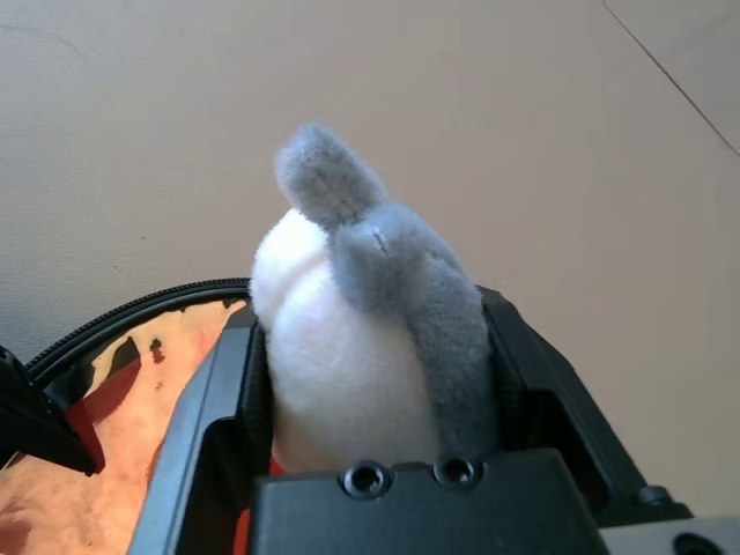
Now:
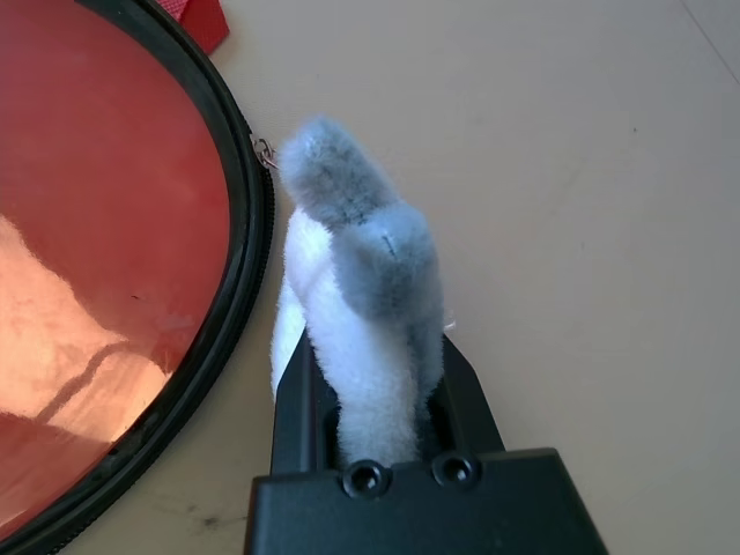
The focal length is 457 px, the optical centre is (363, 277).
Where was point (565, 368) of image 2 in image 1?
out of view
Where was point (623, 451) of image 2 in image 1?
out of view
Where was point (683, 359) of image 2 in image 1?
out of view
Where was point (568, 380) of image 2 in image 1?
out of view
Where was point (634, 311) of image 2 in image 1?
out of view
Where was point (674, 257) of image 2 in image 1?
out of view
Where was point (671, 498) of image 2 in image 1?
out of view
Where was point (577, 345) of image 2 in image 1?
out of view
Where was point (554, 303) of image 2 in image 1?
out of view
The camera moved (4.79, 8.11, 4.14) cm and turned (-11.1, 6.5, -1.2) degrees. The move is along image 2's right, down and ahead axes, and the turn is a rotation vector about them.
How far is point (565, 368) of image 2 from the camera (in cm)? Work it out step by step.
Match in image 1: out of view, so can't triangulate
Estimated depth: about 19.9 cm
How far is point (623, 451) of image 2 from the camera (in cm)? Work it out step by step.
Match in image 1: out of view, so can't triangulate
Estimated depth: about 20.5 cm
